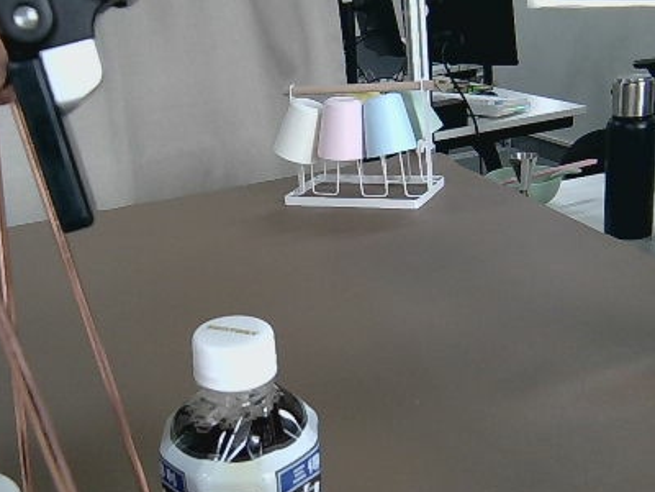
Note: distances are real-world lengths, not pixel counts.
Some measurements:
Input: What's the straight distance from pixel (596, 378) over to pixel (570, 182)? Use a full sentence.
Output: The distance from pixel (596, 378) to pixel (570, 182) is 91.8 centimeters.
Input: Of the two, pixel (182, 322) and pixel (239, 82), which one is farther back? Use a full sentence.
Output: Of pixel (182, 322) and pixel (239, 82), the one with the larger depth is pixel (239, 82).
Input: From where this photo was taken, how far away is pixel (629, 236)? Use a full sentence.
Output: Looking through the camera, pixel (629, 236) is about 120.2 centimeters away.
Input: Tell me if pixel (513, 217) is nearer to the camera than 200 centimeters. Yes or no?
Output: Yes
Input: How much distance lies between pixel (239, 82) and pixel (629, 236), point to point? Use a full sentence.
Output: Pixel (239, 82) and pixel (629, 236) sit about 107.9 centimeters from each other.
